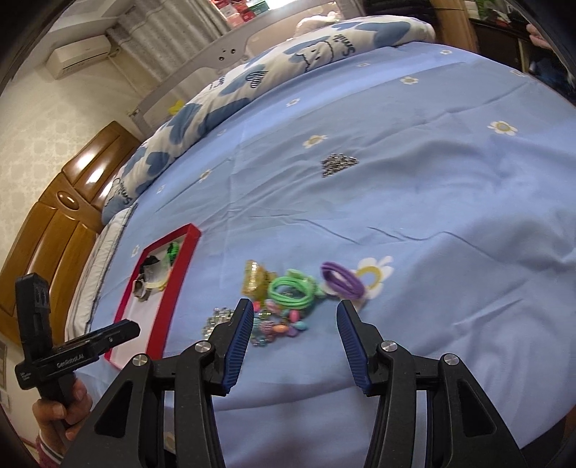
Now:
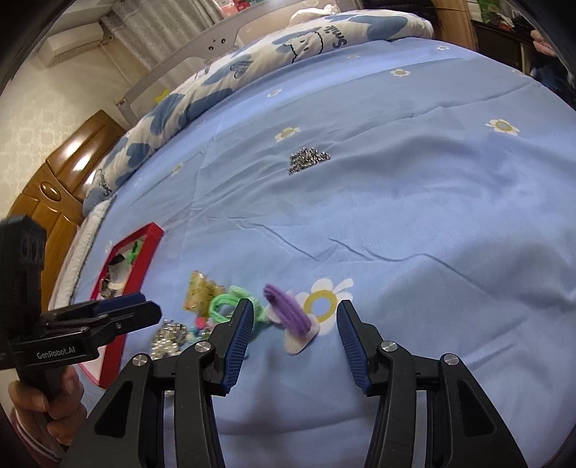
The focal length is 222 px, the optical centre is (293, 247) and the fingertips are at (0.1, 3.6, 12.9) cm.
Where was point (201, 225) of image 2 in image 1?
[243, 224]
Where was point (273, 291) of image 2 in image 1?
[333, 267]
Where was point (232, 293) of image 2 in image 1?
[289, 275]
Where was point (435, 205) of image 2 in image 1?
[450, 197]
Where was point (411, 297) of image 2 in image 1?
[438, 264]
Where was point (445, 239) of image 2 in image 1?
[460, 221]
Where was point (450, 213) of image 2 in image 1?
[462, 202]
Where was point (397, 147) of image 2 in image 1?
[416, 151]
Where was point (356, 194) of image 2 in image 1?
[385, 191]
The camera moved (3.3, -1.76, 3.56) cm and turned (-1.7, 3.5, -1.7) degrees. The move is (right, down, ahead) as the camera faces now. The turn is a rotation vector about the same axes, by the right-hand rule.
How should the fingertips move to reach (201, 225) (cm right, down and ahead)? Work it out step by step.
Match in image 1: (243, 224)
Lens distortion: too large to triangulate
Depth ≈ 29.2 cm
Right of the camera ≈ -12.8 cm
Down from the camera ≈ -3.0 cm
From the fingertips = (right, down, depth) - fingertips = (-12.8, -3.0, 29.2) - (0.1, 3.6, 12.9) = (-12.9, -6.6, 16.3) cm
Would the fingertips close on that exact spot? no
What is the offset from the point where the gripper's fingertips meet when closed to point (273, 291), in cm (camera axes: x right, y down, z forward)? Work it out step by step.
Match in image 1: (333, 267)
Lens distortion: small
With the camera's turn undone = (333, 267) rotated by (1.7, -3.5, 1.7) degrees = (319, 261)
Parallax in x = 319 - 273 = 46 px
Pixels from centre = 319 - 293 = 26 px
Depth = (focal length * move right - pixels from centre * move ahead) / parallax = (222 * 3.3 - 26 * 3.56) / 46 = (732.6 - 92.56) / 46 = 640.04 / 46 = 13.9 cm
Right of the camera = (x - centre x) * depth / focal length = (273 - 293) * 13.9 / 222 = -1.3 cm
Down from the camera = (y - centre y) * depth / focal length = (291 - 247) * 13.9 / 222 = 2.8 cm
From the fingertips = (right, down, depth) - fingertips = (-1.3, 2.8, 13.9) - (0.1, 3.6, 12.9) = (-1.4, -0.8, 1.0) cm
Would the fingertips close on that exact spot? maybe
